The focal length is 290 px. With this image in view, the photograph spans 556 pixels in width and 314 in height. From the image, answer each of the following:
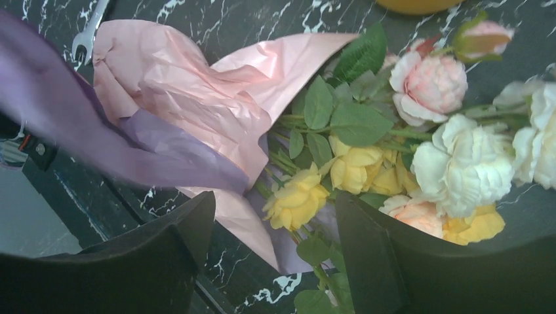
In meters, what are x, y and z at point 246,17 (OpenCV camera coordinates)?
(-0.036, -0.164, 0.325)

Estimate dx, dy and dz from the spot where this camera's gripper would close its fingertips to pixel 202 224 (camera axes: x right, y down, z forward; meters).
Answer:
(-0.025, 0.010, -0.025)

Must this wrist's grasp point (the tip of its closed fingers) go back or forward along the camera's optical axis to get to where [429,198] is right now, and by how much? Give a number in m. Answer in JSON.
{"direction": "forward", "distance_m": 0.044}

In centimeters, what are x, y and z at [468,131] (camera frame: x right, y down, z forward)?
(11.5, -1.7, 17.1)

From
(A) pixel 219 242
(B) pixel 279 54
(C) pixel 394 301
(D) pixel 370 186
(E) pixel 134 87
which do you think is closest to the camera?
(C) pixel 394 301

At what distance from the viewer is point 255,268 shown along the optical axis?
341 mm

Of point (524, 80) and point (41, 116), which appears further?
point (524, 80)

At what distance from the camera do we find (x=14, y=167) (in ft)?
1.711

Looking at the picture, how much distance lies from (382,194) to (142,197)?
13.03 inches

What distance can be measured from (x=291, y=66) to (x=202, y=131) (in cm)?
11.1

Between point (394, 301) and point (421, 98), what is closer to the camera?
point (394, 301)

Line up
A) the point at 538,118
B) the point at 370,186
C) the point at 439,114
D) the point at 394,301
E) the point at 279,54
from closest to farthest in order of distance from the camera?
the point at 394,301 → the point at 538,118 → the point at 439,114 → the point at 370,186 → the point at 279,54

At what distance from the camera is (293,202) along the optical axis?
0.232 m

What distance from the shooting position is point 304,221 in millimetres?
234

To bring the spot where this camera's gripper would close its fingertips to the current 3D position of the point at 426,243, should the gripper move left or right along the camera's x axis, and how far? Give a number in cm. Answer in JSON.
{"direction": "right", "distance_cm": 4.7}

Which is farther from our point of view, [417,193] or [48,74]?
[417,193]

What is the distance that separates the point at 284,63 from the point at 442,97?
132 millimetres

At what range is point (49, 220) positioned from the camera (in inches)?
19.26

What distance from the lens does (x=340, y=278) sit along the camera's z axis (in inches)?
10.13

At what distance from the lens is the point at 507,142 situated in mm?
163

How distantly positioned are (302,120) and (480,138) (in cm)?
13.0

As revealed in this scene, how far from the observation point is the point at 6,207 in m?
0.541

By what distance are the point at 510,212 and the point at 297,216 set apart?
0.605 ft

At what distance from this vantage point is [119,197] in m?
0.426

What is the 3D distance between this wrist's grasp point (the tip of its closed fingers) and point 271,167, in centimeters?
13.7

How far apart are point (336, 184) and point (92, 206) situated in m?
0.408

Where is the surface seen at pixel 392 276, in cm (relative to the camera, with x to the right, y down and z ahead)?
(3.0, 3.1, 7.6)
